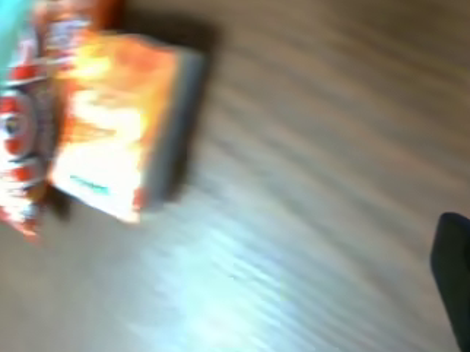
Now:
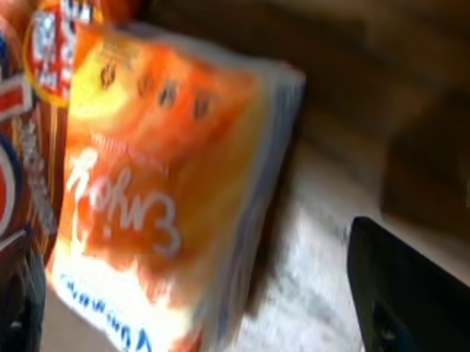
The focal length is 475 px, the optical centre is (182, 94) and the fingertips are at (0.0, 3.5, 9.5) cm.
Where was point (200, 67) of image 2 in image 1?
[148, 48]
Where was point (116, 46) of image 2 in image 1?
[104, 38]
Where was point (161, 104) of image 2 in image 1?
[128, 66]
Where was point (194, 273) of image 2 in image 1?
[143, 153]
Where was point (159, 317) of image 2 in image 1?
[127, 174]
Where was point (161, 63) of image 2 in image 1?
[128, 45]
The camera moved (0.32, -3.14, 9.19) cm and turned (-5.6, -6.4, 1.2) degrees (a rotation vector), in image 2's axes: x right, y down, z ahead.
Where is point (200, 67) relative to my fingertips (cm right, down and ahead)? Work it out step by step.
Match in image 1: (148, 48)
Lens distortion: small
Corrected for the turn = (148, 48) rotated by (5.6, 6.4, -1.2) degrees = (200, 1)
Disparity in y = 1 − 67 = -66 px
Pixels from centre = 1 − 94 = -93 px
Depth = (focal length × move down − pixels from centre × move ahead) / disparity = (475 × (-3.14) − (-93) × 9.19) / (-66) = (-1491.5 − (-854.67)) / (-66) = -636.83 / (-66) = 9.6 cm
Right of the camera = (x − centre x) × depth / focal length = (200 − 182) × 9.6 / 475 = 0.4 cm
Down from the camera = (y − centre y) × depth / focal length = (67 − 94) × 9.6 / 475 = -0.5 cm
From the fingertips = (right, down, depth) − fingertips = (0.4, -0.5, 9.6) − (0.0, 3.5, 9.5) = (0.4, -4.0, 0.1) cm
Would closing now pinch that exact spot? no
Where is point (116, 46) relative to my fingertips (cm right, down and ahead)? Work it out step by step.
Match in image 1: (104, 38)
Lens distortion: small
Corrected for the turn = (104, 38) rotated by (5.6, 6.4, -1.2) degrees = (155, -8)
Disparity in y = -8 − 46 = -54 px
Pixels from centre = -8 − 94 = -102 px
Depth = (focal length × move down − pixels from centre × move ahead) / disparity = (475 × (-3.14) − (-102) × 9.19) / (-54) = (-1491.5 − (-937.38)) / (-54) = -554.12 / (-54) = 10.3 cm
Right of the camera = (x − centre x) × depth / focal length = (116 − 182) × 10.3 / 475 = -1.4 cm
Down from the camera = (y − centre y) × depth / focal length = (46 − 94) × 10.3 / 475 = -1.0 cm
From the fingertips = (right, down, depth) − fingertips = (-1.4, -1.0, 10.3) − (0.0, 3.5, 9.5) = (-1.4, -4.5, 0.8) cm
Would closing now pinch that exact spot? no
